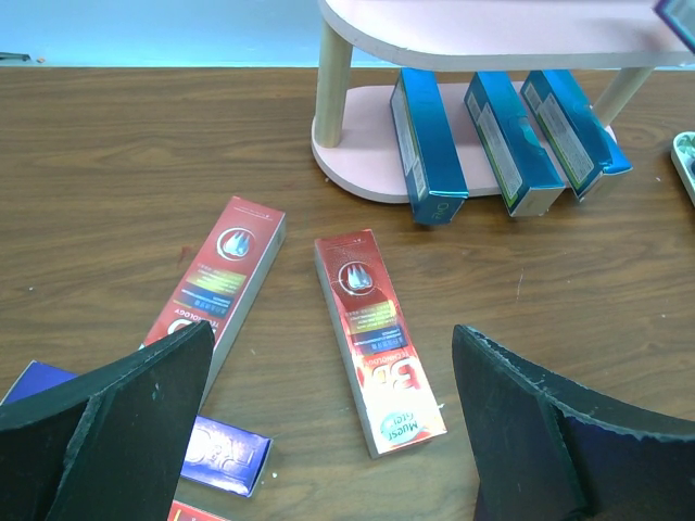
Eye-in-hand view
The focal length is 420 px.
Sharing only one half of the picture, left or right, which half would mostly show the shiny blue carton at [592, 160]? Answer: right
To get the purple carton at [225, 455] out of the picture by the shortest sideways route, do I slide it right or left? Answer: left
